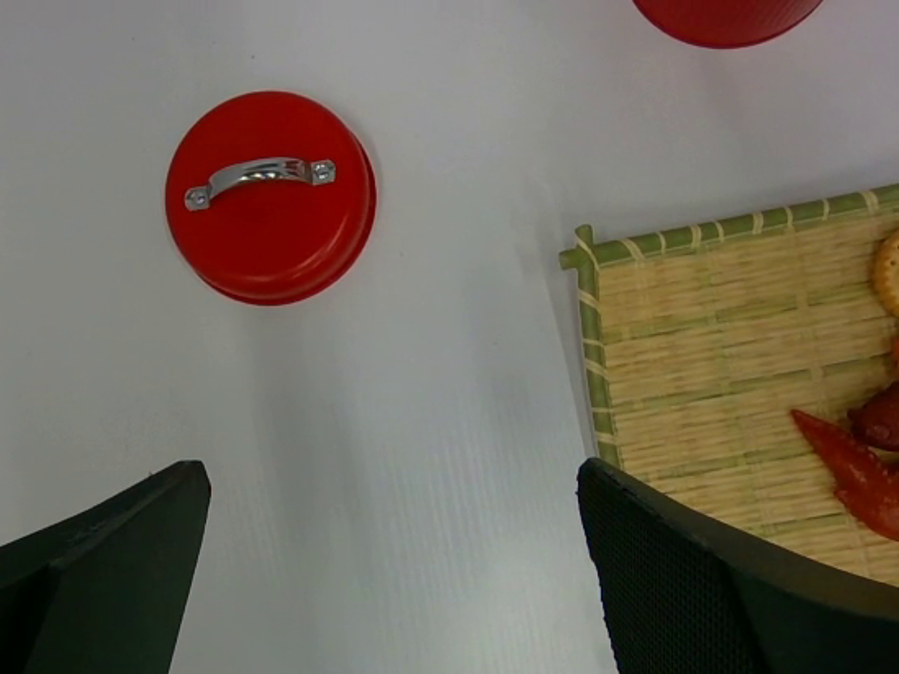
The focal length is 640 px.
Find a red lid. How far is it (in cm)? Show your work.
Position in the image: (271, 180)
Opposite edges: (204, 118), (337, 278)
Size in the image = sqrt((337 - 204)^2 + (278 - 118)^2) = 208 px
Actual size ≈ 10.7 cm
Depth = focal length * actual size / size in the image = 640 * 10.7 / 208 = 32.9 cm
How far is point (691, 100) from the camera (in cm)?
31.6
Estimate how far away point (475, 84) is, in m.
0.330
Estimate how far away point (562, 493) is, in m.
0.313
